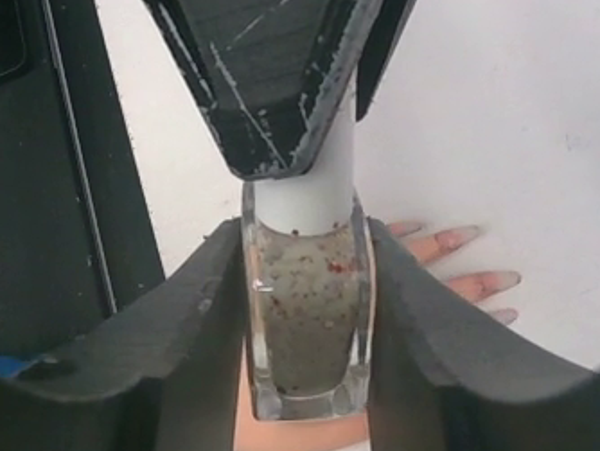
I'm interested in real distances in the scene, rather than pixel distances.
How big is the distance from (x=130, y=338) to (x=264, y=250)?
3.1 cm

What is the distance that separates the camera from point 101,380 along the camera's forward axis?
2.91 inches

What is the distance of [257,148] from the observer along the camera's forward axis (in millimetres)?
101

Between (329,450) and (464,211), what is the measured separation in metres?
0.135

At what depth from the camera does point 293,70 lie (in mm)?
91

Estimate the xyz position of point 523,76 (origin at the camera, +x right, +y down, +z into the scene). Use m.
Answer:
(0.124, -0.082, 0.379)

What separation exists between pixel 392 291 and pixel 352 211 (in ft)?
0.063

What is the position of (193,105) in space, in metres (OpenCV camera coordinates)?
(-0.064, -0.073, 0.419)

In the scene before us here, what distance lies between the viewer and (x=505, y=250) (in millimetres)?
354

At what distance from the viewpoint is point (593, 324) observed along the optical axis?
335 mm

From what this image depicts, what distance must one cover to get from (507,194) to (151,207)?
197mm

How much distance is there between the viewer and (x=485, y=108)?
14.89 inches

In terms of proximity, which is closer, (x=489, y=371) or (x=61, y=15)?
(x=489, y=371)

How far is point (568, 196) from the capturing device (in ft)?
1.164

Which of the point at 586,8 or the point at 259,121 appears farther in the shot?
the point at 586,8

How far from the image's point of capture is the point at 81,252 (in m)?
0.397

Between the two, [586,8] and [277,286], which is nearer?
[277,286]
